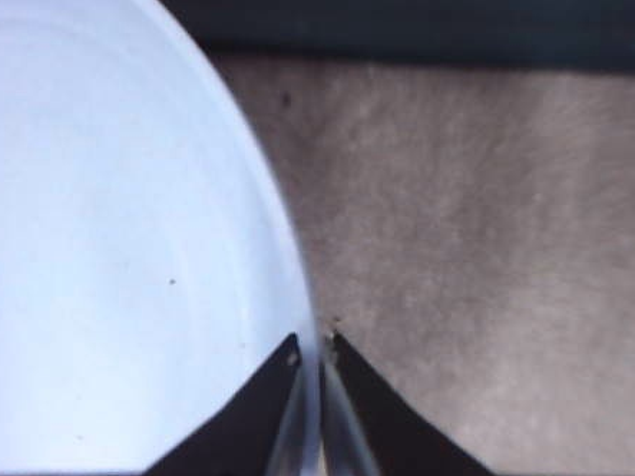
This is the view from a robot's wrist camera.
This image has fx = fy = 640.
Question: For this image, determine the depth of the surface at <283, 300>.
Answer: 5.7 inches

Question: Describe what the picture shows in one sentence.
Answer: A blurry close-up shows dark gripper fingers at the rim of a large, pale bluish-white plate over a greyish-brown surface, with a dark band along the top.

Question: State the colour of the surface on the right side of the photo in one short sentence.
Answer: The surface is a greyish brown.

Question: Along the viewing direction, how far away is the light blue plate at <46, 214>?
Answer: 6.8 inches

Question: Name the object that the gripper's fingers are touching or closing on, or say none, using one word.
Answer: Plate

